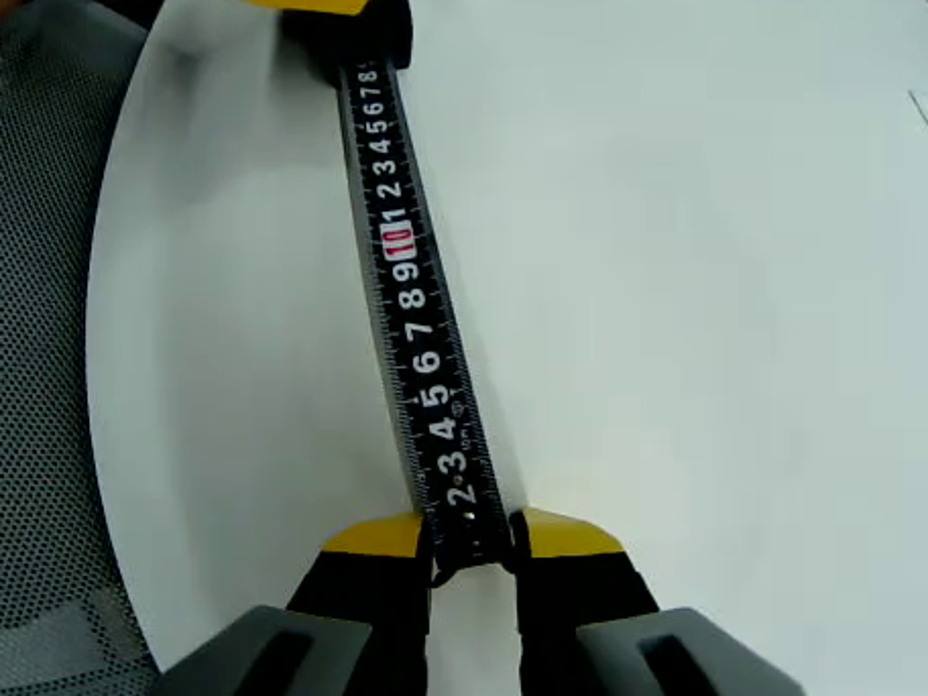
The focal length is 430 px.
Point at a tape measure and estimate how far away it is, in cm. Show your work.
Pixel: (426, 369)
Endpoints: (375, 329), (452, 310)
Apparent size = √((452 − 375)² + (329 − 310)²) = 79 px
Physical size ≈ 2.3 cm
Distance = focal length × physical size / apparent size = 430 × 2.3 / 79 = 12.5 cm
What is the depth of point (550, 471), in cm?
13.0
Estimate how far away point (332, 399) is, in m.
0.14
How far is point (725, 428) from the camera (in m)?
0.13
